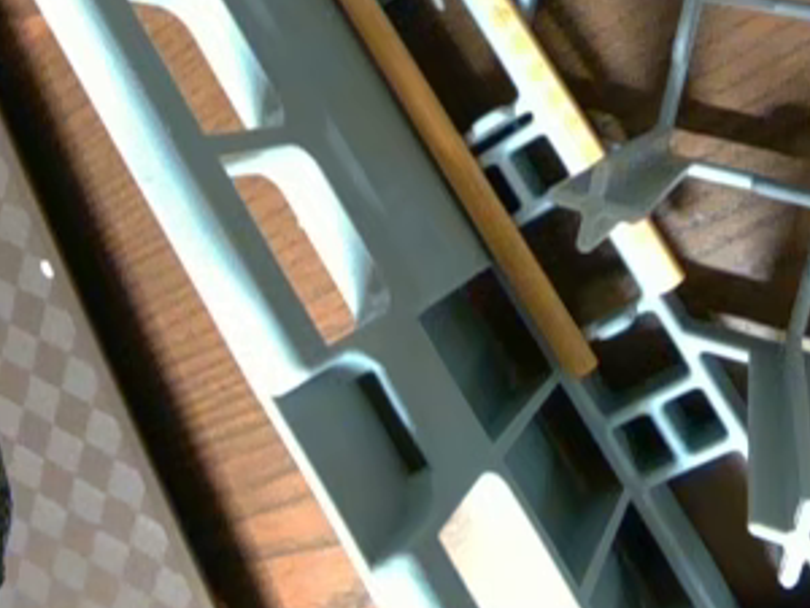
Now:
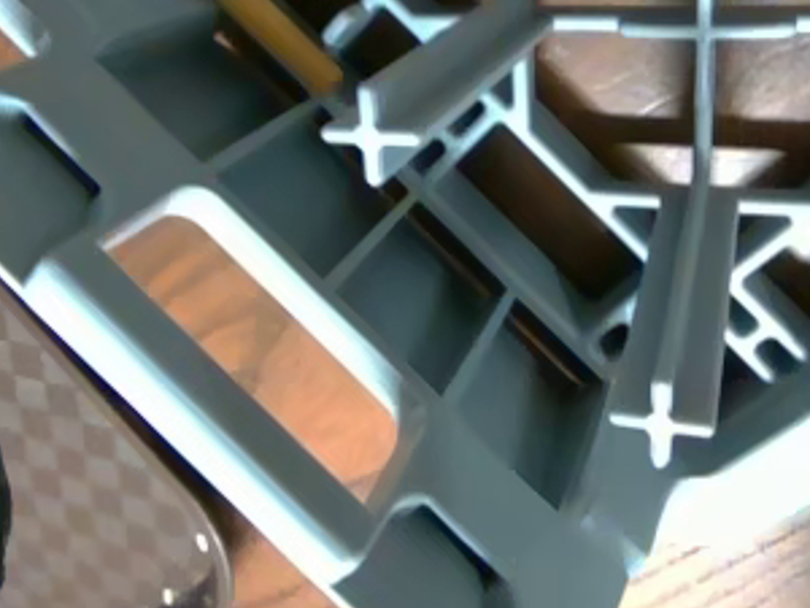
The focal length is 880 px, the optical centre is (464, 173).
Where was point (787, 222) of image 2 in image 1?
out of view
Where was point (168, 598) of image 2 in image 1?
out of view
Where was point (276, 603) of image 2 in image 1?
out of view
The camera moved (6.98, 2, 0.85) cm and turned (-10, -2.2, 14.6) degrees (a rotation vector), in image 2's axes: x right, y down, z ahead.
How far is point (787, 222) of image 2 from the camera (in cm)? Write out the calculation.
Match in image 1: out of view, so can't triangulate
Estimated depth ≈ 17.9 cm
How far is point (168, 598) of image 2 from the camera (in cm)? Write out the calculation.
Match in image 1: out of view, so can't triangulate
Estimated depth ≈ 30.5 cm
